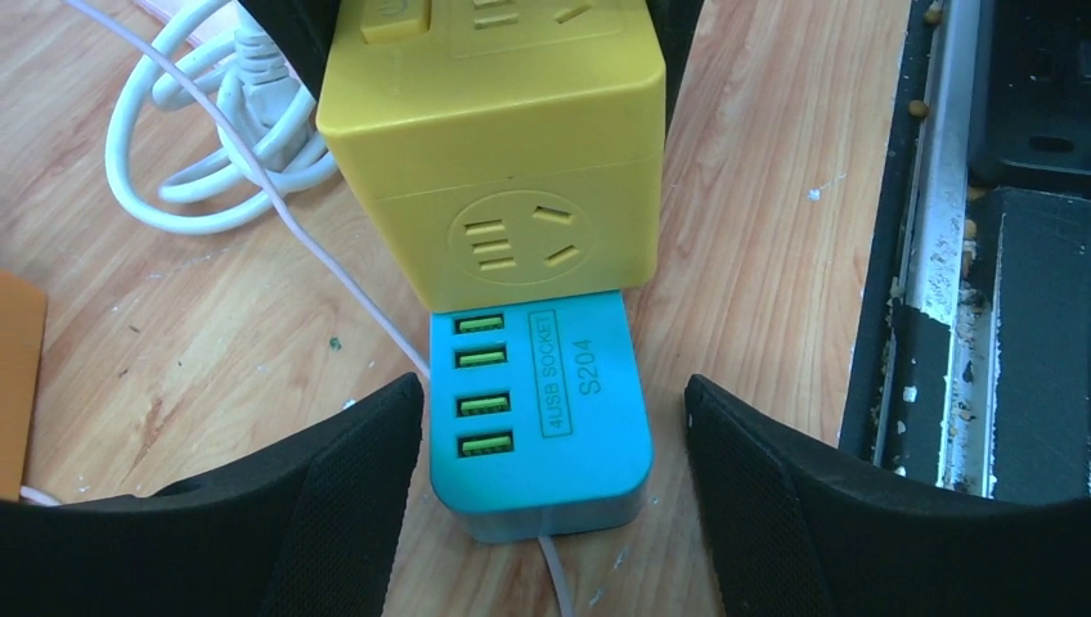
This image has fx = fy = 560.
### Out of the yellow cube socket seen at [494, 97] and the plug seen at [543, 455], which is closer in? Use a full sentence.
In this photo, of the yellow cube socket seen at [494, 97] and the plug seen at [543, 455], the one closer to the camera is the yellow cube socket.

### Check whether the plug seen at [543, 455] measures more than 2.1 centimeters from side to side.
Yes

